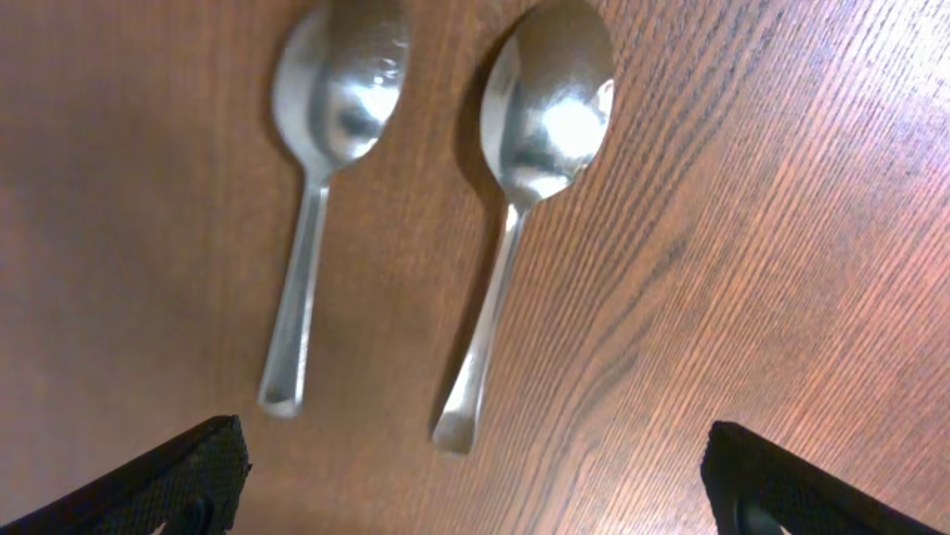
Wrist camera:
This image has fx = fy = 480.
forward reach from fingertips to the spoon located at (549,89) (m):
0.09
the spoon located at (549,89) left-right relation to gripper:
right
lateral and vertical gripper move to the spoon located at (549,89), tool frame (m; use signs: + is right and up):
[0.02, 0.06]
